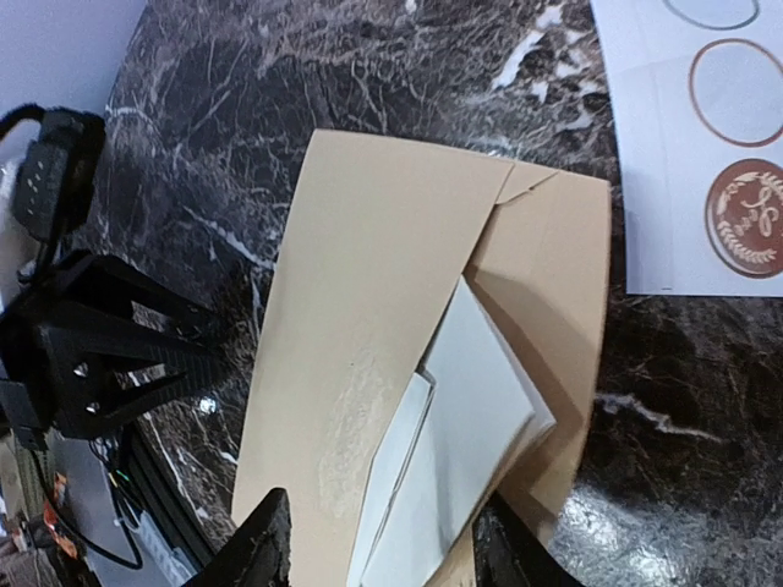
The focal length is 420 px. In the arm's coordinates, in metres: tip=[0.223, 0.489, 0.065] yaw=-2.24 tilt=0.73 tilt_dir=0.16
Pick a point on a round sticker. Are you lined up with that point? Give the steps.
Round sticker: pixel (743, 217)
Spot straight below the gripper: (425, 476)
Offset right in the picture ≈ 0.089 m
Offset up in the picture ≈ 0.072 m
Picture right, in the arm's axes = (cos(yaw), sin(yaw)) = (cos(-2.24), sin(-2.24)) = (-0.620, -0.784)
Picture up, in the arm's axes = (-sin(yaw), cos(yaw)) = (0.784, -0.620)
Move = offset right · picture right + offset up · picture up = 0.089 · (-0.620, -0.784) + 0.072 · (0.784, -0.620) = (0.001, -0.114) m
Target = tip + move = (0.223, 0.489) + (0.001, -0.114) = (0.224, 0.375) m
Distance to move = √(0.001² + (-0.114)²) = 0.114 m
Lined up (within 0.02 m)? 0.114 ≥ 0.02, so no
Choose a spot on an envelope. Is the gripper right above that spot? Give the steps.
Envelope: pixel (393, 217)
Spot straight below the gripper: (425, 476)
Offset right in the picture ≈ -0.023 m
Offset up in the picture ≈ 0.080 m
Picture right, in the arm's axes = (cos(yaw), sin(yaw)) = (cos(-2.24), sin(-2.24)) = (-0.620, -0.784)
Picture up, in the arm's axes = (-sin(yaw), cos(yaw)) = (0.784, -0.620)
Move = offset right · picture right + offset up · picture up = -0.023 · (-0.620, -0.784) + 0.080 · (0.784, -0.620) = (0.077, -0.032) m
Target = tip + move = (0.223, 0.489) + (0.077, -0.032) = (0.300, 0.457) m
Distance to move = √(0.077² + (-0.032)²) = 0.083 m
Lined up (within 0.02 m)? 0.083 ≥ 0.02, so no
